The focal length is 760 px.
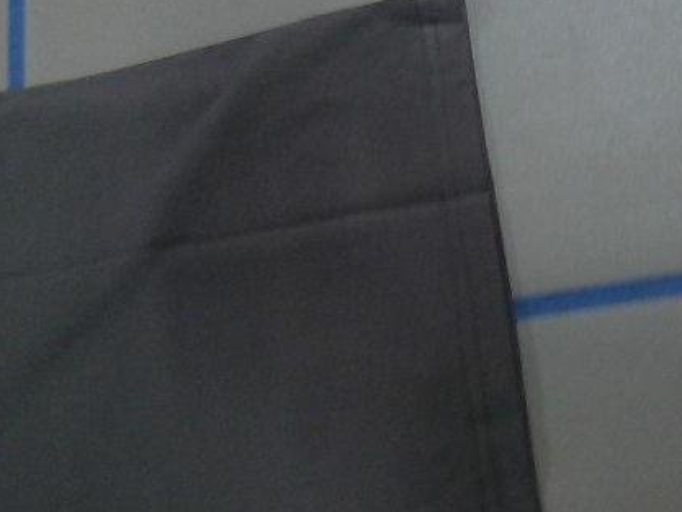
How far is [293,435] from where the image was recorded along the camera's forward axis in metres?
0.324

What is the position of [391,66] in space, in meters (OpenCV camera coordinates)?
(0.024, -0.089, 0.355)

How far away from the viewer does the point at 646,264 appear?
299 mm

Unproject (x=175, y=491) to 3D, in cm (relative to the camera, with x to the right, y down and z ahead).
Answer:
(-7.1, 10.2, 33.4)

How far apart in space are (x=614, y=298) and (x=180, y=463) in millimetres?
199

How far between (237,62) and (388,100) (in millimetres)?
81

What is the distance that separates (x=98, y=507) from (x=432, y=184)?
0.205m

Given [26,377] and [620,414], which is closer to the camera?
[620,414]

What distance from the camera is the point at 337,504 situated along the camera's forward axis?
31.2cm

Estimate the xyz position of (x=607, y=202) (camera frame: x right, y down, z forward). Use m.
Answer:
(0.112, -0.023, 0.310)

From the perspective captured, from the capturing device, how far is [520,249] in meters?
0.316

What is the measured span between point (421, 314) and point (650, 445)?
0.106 meters

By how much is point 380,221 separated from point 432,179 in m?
0.030

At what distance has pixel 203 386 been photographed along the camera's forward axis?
13.47 inches

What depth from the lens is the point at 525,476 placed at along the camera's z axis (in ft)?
0.959

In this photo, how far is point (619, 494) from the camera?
0.281 m

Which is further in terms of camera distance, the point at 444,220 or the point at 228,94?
the point at 228,94

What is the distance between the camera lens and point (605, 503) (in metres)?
0.282

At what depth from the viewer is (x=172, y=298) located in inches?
14.08

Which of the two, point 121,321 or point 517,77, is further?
point 121,321

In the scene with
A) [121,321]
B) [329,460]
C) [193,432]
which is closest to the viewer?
[329,460]

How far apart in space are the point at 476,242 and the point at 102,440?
190 mm

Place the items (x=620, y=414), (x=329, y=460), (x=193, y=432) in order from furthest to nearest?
(x=193, y=432) → (x=329, y=460) → (x=620, y=414)
